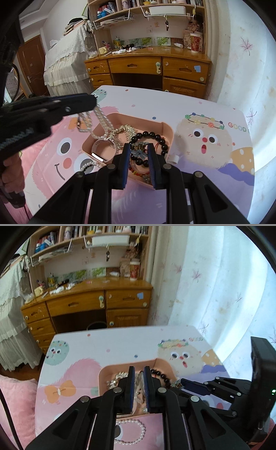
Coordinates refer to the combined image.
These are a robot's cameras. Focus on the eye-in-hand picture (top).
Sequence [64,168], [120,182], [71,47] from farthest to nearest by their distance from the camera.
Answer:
[71,47] > [64,168] > [120,182]

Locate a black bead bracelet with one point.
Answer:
(156, 136)

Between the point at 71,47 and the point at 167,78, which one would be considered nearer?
the point at 167,78

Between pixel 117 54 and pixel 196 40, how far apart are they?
66.9cm

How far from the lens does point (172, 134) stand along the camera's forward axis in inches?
7.76

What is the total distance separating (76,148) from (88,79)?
1.16 meters

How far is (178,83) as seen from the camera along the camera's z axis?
722 mm

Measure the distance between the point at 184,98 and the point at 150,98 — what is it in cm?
12.5

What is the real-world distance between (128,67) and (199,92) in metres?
0.60

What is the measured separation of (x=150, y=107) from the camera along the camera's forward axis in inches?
13.14

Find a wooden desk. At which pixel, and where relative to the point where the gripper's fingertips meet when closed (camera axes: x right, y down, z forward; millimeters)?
(148, 67), offset (76, -426, 604)

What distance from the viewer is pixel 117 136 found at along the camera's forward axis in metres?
0.27

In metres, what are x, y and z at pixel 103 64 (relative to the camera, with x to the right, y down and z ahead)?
(-0.334, -0.515, 0.869)

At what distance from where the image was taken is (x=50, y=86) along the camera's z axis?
4.758 ft

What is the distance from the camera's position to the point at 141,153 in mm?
129

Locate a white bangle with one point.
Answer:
[103,148]

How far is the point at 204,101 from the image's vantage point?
1.062ft

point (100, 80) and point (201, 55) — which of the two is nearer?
point (201, 55)

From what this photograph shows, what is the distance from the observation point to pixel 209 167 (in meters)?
0.17

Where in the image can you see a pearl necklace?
(101, 121)

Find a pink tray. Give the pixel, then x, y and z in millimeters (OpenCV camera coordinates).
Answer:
(168, 133), at (66, 33, 224)

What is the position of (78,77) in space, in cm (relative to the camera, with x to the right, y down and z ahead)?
(-70.7, -48.7, 103.9)

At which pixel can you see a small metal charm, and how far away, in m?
(139,148), 0.127 m
